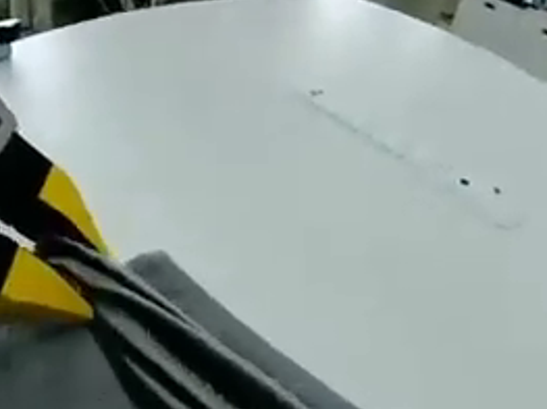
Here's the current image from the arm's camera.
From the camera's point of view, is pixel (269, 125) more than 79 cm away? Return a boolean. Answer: false
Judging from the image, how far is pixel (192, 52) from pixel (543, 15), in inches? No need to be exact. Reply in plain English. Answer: The real-world distance between pixel (192, 52) and pixel (543, 15) is approximately 111 in.
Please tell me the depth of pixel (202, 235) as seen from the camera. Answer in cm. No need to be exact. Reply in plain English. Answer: The distance between the lens and pixel (202, 235) is 28 cm.
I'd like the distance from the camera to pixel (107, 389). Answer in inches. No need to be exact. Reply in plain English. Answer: Pixel (107, 389) sits 6 in from the camera.
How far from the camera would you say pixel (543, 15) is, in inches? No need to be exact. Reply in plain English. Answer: Along the camera's viewing axis, pixel (543, 15) is 93 in out.
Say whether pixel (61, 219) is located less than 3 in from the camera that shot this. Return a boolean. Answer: false
